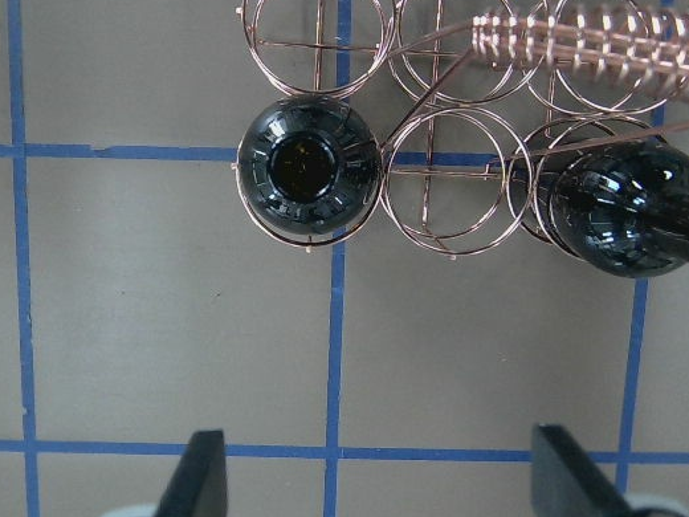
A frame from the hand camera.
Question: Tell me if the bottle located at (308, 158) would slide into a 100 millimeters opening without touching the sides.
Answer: Yes.

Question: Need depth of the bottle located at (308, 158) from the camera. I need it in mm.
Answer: 211

